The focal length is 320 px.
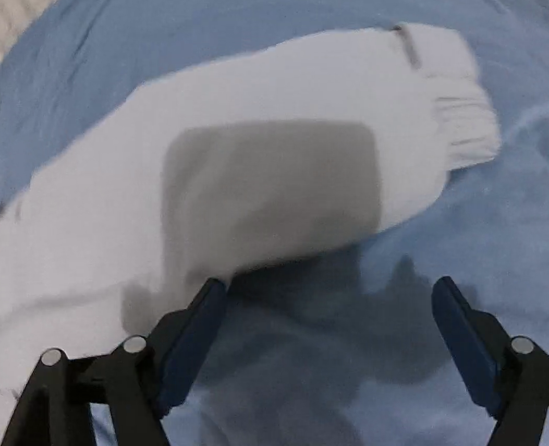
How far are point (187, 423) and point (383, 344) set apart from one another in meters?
0.11

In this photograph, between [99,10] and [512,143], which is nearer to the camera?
[512,143]

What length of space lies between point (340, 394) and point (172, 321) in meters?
0.08

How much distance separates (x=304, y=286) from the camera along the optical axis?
0.494 feet

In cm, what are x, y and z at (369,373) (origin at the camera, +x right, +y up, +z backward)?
(3.9, -6.8, -12.6)

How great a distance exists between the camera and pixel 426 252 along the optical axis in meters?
0.14

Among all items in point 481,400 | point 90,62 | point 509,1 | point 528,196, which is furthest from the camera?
point 90,62

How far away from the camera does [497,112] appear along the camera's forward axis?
0.15 meters

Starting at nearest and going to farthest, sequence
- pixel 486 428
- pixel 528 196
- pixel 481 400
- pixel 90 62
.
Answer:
1. pixel 481 400
2. pixel 486 428
3. pixel 528 196
4. pixel 90 62

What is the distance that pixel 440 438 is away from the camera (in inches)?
4.03

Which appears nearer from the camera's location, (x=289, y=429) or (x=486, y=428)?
(x=486, y=428)

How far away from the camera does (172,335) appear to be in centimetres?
8.5

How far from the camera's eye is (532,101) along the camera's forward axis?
14.1 centimetres

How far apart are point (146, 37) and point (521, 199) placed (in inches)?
14.94

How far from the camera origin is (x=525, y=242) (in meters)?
0.12

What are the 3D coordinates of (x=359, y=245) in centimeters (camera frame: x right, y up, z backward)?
(4.0, -1.1, -14.8)

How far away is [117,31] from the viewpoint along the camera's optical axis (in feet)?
1.10

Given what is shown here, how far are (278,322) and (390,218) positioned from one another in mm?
72

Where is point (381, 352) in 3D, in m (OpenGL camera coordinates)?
(0.045, -0.058, -0.128)

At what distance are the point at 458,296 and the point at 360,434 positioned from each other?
3.11 inches

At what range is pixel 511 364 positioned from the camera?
0.06 meters

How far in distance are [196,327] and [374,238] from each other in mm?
93

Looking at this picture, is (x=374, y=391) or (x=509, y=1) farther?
(x=509, y=1)
